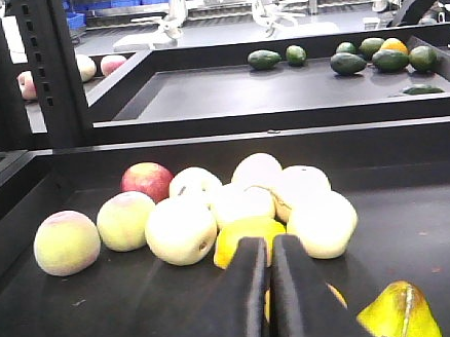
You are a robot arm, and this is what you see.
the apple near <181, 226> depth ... 24 in.
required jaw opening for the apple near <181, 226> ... 3 in.
